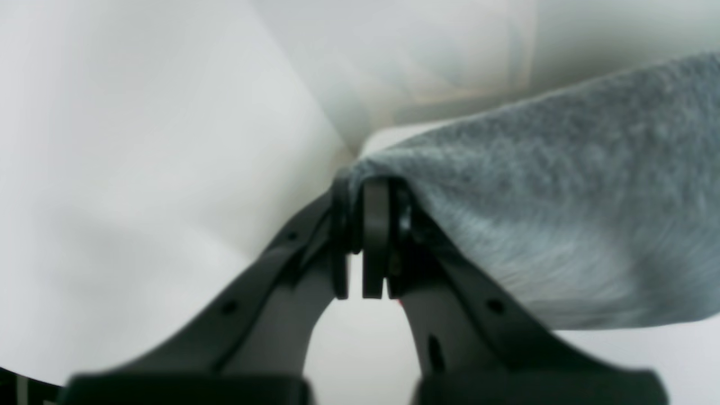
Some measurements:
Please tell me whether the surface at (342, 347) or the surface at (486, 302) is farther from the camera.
the surface at (342, 347)
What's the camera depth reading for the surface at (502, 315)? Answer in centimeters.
about 6.0 cm
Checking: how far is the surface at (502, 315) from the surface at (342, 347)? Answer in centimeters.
about 48.4 cm
